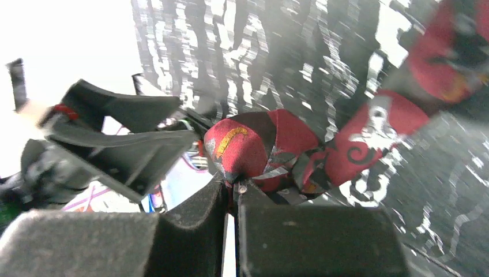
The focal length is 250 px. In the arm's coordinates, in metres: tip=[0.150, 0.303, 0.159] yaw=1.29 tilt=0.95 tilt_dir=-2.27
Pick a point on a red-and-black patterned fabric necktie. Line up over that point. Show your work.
Red-and-black patterned fabric necktie: pixel (254, 147)
Where the gripper would land: (355, 111)
Offset right in the picture ≈ 0.011 m, after correcting for the viewing angle (in raw pixels, the point is left of the landing spot)
Offset up in the picture ≈ 0.020 m, after correcting for the viewing angle (in raw pixels, the point is below the landing spot)
Picture right, in the arm's axes = (cos(yaw), sin(yaw)) = (cos(1.29), sin(1.29)) = (0.277, 0.961)
Picture up, in the arm's axes = (-sin(yaw), cos(yaw)) = (-0.961, 0.277)
Move = offset right × picture right + offset up × picture up = 0.011 × (0.277, 0.961) + 0.020 × (-0.961, 0.277) = (-0.016, 0.016) m
Goal = tip + move = (0.150, 0.303) + (-0.016, 0.016) = (0.134, 0.319) m
Length of the move = √((-0.016)² + 0.016²) = 0.023 m
Lined up to begin with (within 0.02 m)? 0.023 ≥ 0.02, so no
